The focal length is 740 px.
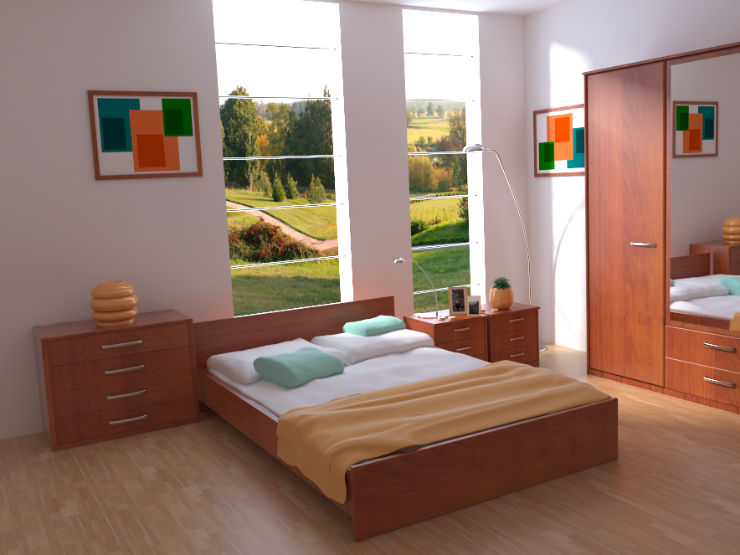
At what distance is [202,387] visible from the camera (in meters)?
4.41

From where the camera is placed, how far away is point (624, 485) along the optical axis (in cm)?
324

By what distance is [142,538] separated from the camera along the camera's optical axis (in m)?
2.95

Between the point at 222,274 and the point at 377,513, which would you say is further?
the point at 222,274

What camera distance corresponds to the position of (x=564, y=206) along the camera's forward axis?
5.68 metres

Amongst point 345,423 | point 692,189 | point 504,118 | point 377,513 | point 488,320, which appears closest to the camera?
point 377,513

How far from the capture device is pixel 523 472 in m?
3.24

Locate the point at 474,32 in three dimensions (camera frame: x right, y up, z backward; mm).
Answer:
(798, 1880, -5675)

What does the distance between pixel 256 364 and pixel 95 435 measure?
0.99 meters

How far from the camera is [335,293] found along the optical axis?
7.47 metres

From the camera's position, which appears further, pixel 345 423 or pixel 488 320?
pixel 488 320

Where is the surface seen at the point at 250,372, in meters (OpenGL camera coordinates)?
(-0.65, -0.52, -4.02)

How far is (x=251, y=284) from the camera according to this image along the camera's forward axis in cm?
711

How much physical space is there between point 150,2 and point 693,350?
379cm

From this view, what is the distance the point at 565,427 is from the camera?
3343 mm

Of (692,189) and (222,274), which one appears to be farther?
(222,274)

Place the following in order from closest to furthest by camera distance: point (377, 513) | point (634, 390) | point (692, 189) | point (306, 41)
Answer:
point (377, 513) < point (692, 189) < point (634, 390) < point (306, 41)

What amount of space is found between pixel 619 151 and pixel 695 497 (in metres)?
2.27

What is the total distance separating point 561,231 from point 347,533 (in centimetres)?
351

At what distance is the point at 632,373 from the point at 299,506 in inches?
98.9

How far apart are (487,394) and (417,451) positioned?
72 centimetres

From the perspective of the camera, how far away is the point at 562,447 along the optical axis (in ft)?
11.0

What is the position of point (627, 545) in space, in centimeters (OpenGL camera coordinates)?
(94, -98, -273)
